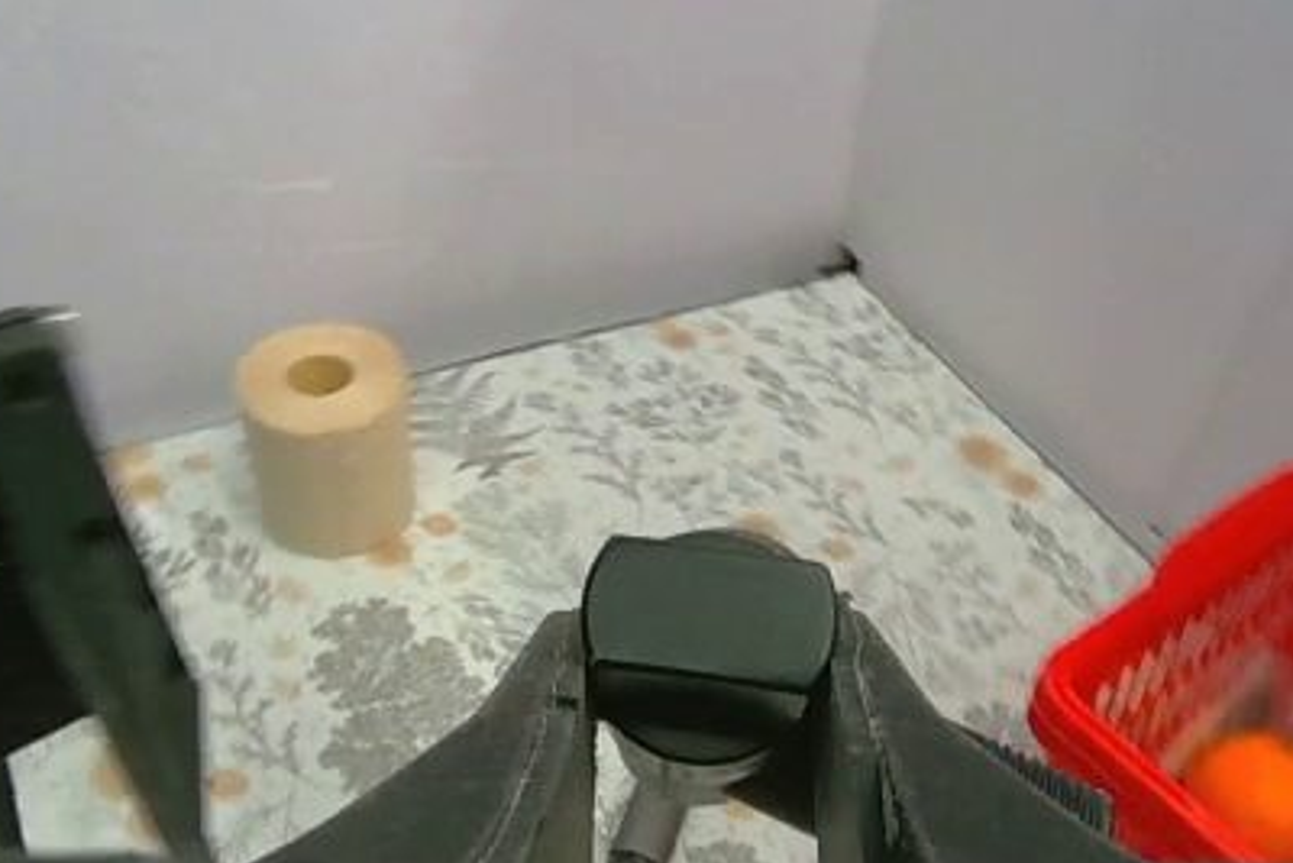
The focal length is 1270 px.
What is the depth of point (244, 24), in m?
0.776
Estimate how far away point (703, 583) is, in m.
0.127
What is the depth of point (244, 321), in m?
0.909
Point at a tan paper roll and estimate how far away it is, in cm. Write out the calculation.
Location: (324, 434)
Endpoints: (319, 324), (333, 556)
Size in pixels = √((333 − 319)² + (556 − 324)²) = 232 px
Actual size ≈ 14.6 cm
Depth = focal length × actual size ÷ size in pixels = 1270 × 14.6 ÷ 232 = 79.9 cm
